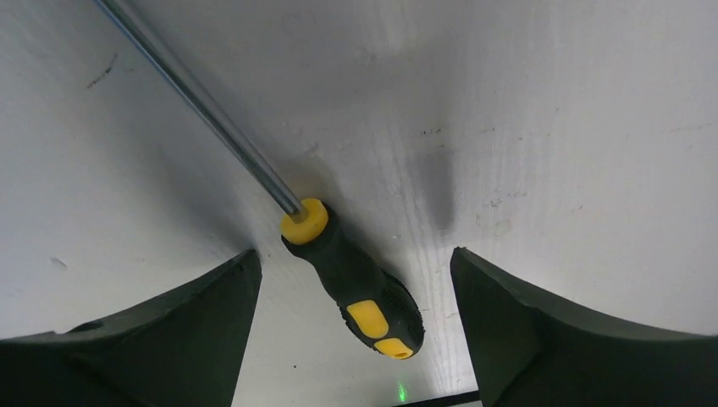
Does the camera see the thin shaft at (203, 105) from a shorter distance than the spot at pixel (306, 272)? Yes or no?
yes
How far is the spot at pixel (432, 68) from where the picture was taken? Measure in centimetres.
9.9
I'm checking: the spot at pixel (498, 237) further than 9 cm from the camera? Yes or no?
yes
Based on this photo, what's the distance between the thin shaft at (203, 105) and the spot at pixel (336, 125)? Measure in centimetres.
3.7
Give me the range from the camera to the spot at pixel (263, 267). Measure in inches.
6.2
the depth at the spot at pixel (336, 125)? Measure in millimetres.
109
